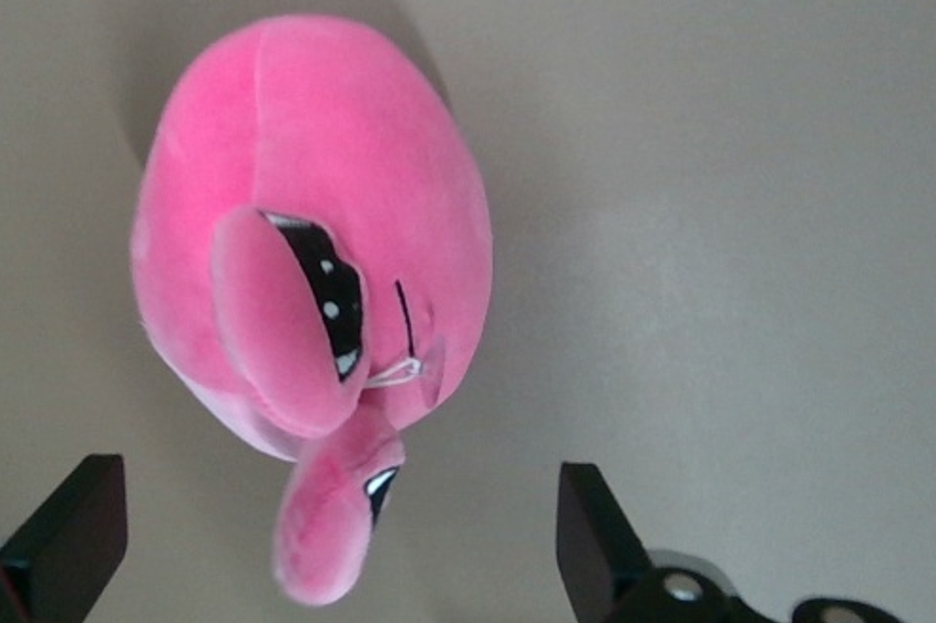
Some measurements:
How far in front of the tool tip does the ear at 347,468 sit along the approach axis, ignoring sideways offset?
Answer: 1.7 inches
Robot, is the pink toy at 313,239 under 6 inches from your finger tips? Yes or no?
Answer: yes
